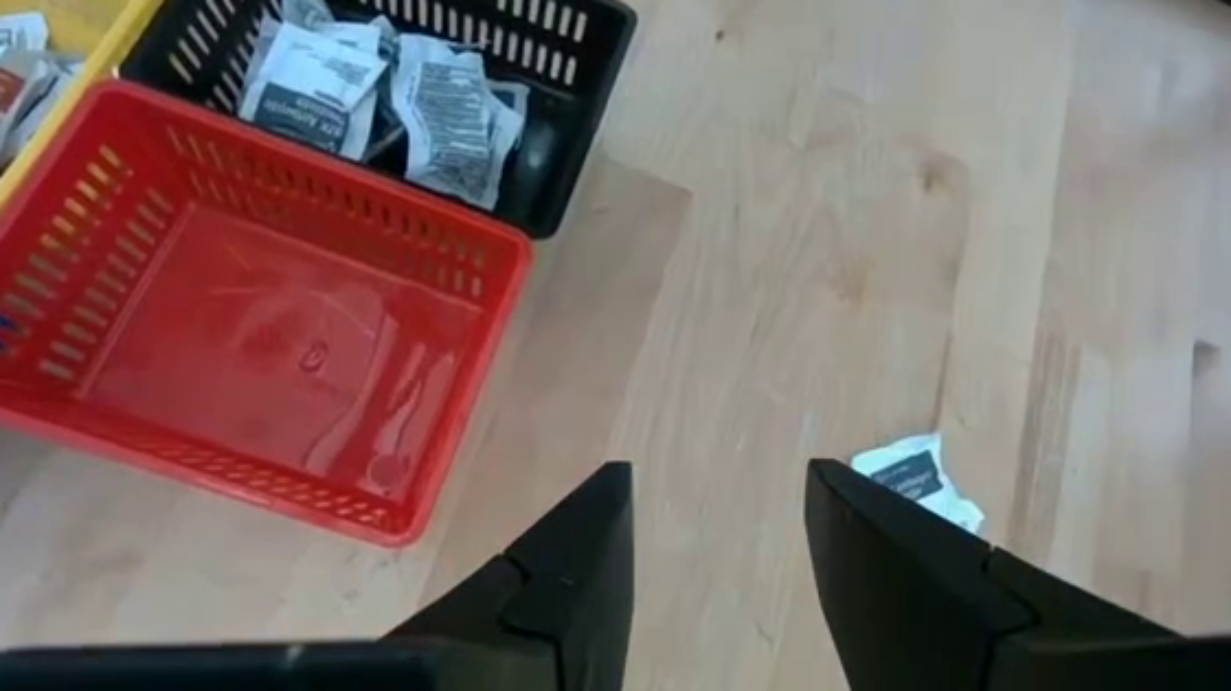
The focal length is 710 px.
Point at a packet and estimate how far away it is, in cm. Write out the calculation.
Location: (308, 99)
Opposite edges: (257, 70), (372, 109)
Size in the image = √((372 − 257)² + (109 − 70)²) = 121 px
Real size ≈ 4.5 cm
Distance from the camera = focal length × real size ÷ size in the image = 710 × 4.5 ÷ 121 = 26.4 cm
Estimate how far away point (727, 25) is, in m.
0.364
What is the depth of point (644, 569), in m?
0.280
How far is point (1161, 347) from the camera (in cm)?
36.8
